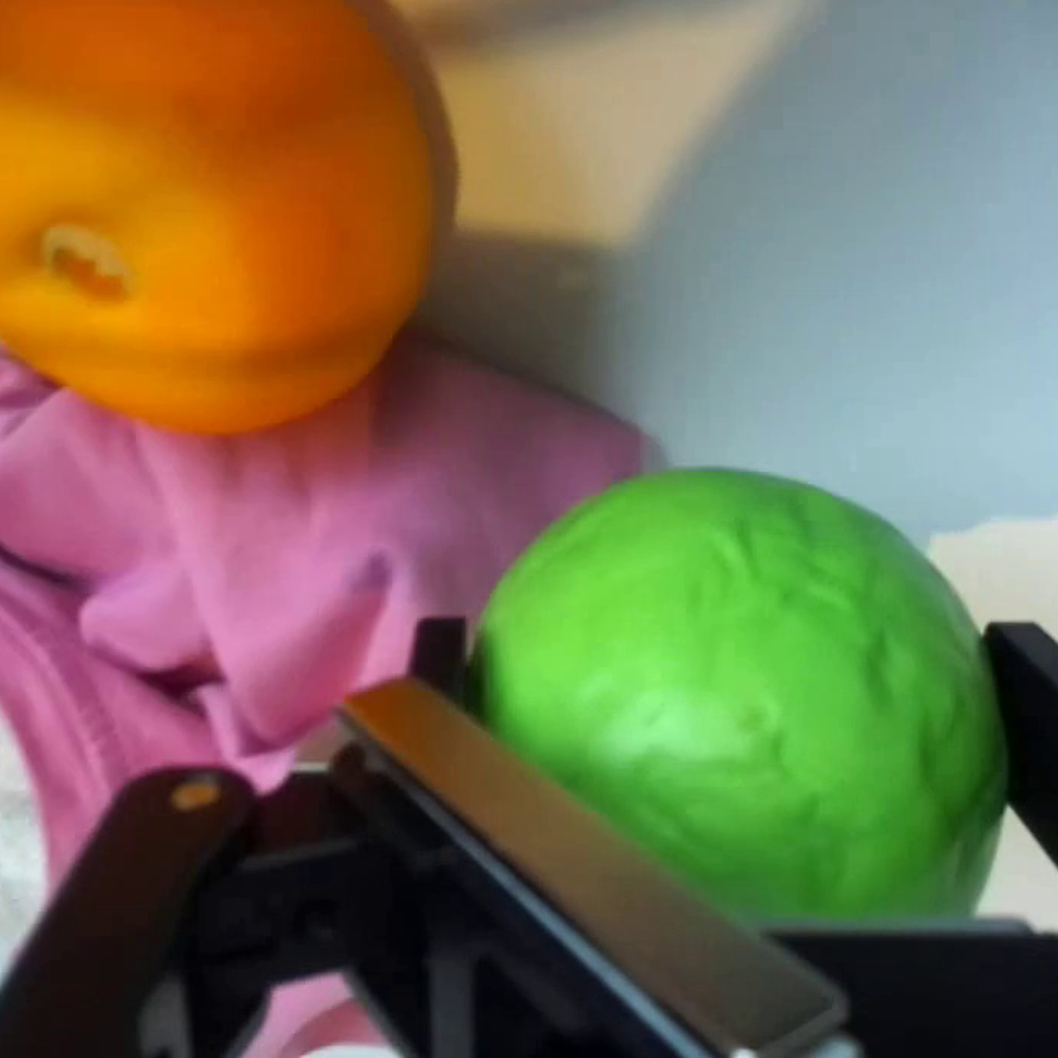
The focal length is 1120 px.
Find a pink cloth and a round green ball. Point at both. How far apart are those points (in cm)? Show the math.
Pink cloth: pixel (171, 582), depth ≈ 21.4 cm
Round green ball: pixel (735, 666), depth ≈ 12.2 cm
Difference in the image plane ≈ 9.0 cm
Depth difference = 21.4 − 12.2 = 9.2 cm
Distance = √(difference in the image plane² + depth difference²) = √(9.0² + 9.2²) = 12.9 cm
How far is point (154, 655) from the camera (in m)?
0.222
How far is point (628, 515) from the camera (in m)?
0.140
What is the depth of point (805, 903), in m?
0.117
